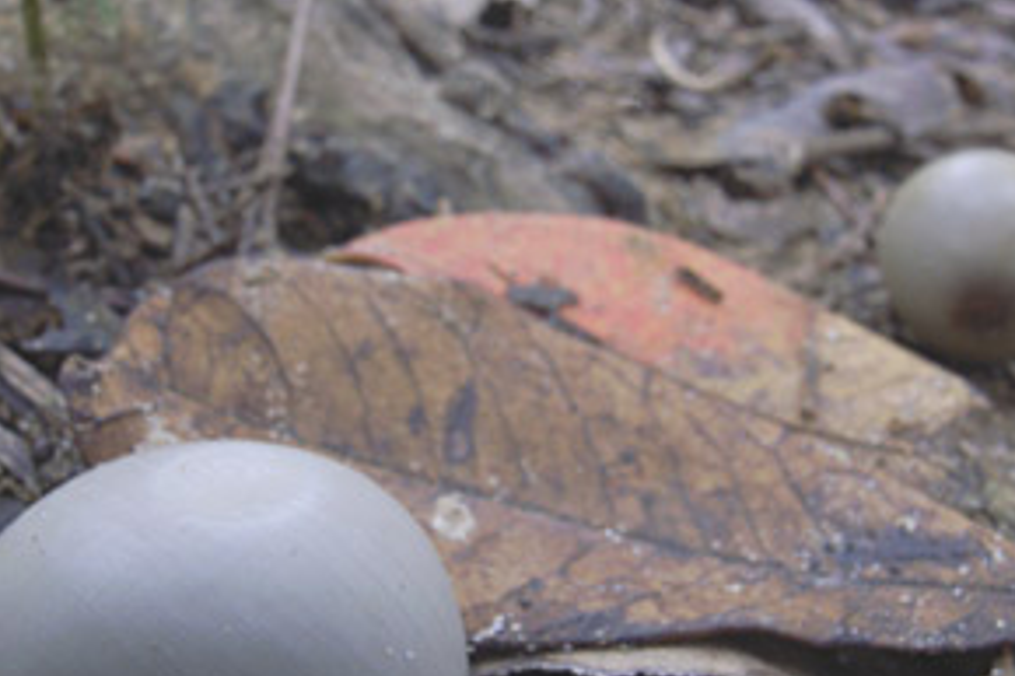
A string stretched from the surface at x=29, y=579 to the fallen leaf at pixel x=687, y=313 would measure 9.3 cm.
The image puts the surface at x=757, y=649 at a depth of 14.7 cm.
The surface at x=29, y=579 appears at a camera distance of 12.1 cm.
The camera's distance to the fallen leaf at pixel x=687, y=313 comes out to 19.2 cm.
